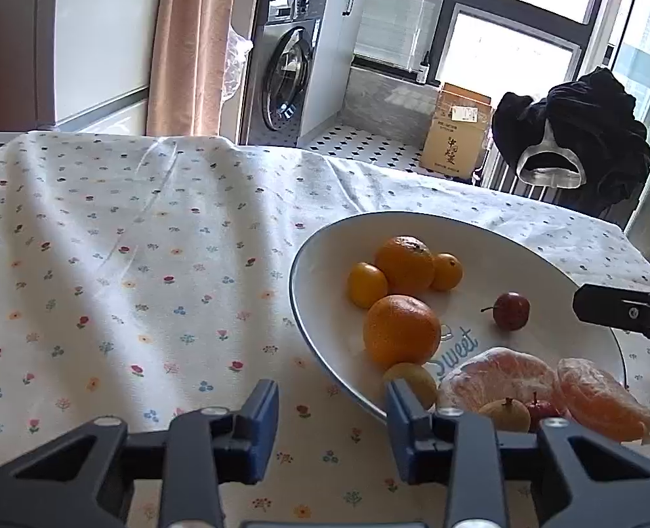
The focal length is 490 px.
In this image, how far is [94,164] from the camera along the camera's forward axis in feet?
1.330

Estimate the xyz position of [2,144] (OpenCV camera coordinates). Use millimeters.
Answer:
(-333, -125, 413)

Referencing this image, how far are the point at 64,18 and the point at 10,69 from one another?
0.159m

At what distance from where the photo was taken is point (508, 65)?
2.505 meters

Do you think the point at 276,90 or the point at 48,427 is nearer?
the point at 48,427

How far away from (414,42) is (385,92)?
35.3 cm

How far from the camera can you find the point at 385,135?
9.239ft

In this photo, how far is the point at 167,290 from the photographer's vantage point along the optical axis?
287 millimetres

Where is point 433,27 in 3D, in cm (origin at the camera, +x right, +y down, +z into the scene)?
(61.3, -136.1, 251.9)

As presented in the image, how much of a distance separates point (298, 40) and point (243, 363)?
1.790 metres

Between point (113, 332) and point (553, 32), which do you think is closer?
point (113, 332)

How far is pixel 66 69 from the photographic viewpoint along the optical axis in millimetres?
798

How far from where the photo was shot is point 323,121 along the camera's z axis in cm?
255.4

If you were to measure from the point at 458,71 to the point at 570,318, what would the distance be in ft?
8.751

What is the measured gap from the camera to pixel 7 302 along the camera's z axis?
0.248 m

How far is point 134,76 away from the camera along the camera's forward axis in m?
1.024

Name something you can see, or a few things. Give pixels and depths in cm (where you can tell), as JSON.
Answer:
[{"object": "small brown fruit", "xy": [414, 379]}, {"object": "small dark red fruit", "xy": [511, 310], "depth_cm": 29.7}, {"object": "white plate", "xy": [314, 323]}]

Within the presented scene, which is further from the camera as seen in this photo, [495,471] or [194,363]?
[194,363]
